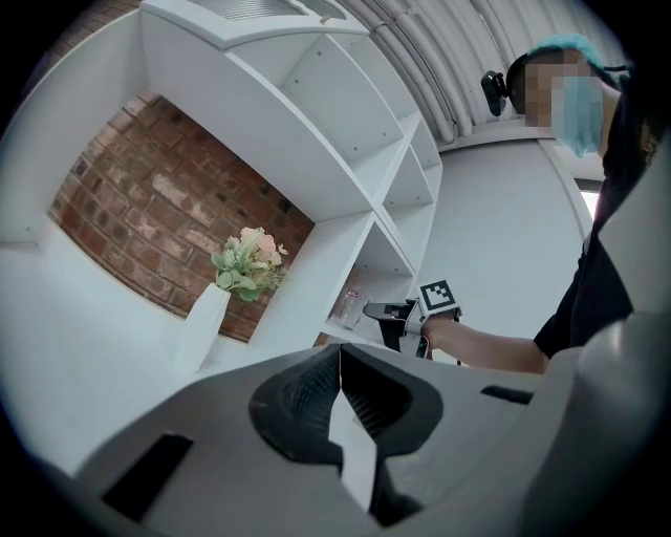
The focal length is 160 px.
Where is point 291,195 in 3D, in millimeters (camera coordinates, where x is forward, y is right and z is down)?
(417, -129, -201)

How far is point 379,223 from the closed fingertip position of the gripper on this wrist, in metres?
0.285

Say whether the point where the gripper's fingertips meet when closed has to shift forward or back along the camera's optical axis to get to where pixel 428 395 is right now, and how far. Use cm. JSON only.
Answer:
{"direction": "back", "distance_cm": 6.5}

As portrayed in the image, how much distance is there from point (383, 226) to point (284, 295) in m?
0.294

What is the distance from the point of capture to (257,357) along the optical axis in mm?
326

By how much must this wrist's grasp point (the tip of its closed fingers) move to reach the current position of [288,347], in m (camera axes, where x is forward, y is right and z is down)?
(0.164, -0.100, 0.101)

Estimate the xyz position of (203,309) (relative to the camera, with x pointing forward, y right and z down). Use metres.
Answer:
(0.263, -0.275, 0.089)

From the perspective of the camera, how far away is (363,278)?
24.49 inches

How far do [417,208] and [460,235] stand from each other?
39.3 centimetres

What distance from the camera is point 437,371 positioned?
6.0 cm

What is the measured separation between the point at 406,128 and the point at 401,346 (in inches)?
26.39

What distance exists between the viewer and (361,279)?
2.052 feet

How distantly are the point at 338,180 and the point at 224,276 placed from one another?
0.297 meters

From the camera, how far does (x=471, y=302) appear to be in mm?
577

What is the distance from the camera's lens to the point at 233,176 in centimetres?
38.7

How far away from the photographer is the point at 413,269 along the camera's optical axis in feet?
1.560

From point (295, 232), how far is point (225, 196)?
0.250m

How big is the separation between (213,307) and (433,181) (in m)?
0.942

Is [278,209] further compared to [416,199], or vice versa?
[416,199]

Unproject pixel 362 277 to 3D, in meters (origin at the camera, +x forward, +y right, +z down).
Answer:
(0.629, 0.099, 0.044)

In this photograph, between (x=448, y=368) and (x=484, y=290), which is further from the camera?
(x=484, y=290)

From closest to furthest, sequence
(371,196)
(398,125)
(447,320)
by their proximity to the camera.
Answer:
(447,320) → (371,196) → (398,125)

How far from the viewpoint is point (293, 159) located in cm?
28.5

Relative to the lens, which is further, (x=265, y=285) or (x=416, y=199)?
(x=416, y=199)

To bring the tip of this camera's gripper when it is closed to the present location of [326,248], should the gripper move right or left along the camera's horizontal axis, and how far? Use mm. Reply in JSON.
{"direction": "left", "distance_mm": 34}

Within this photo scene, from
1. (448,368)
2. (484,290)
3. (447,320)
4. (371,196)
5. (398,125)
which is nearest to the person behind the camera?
(448,368)

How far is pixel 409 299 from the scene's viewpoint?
0.293 m
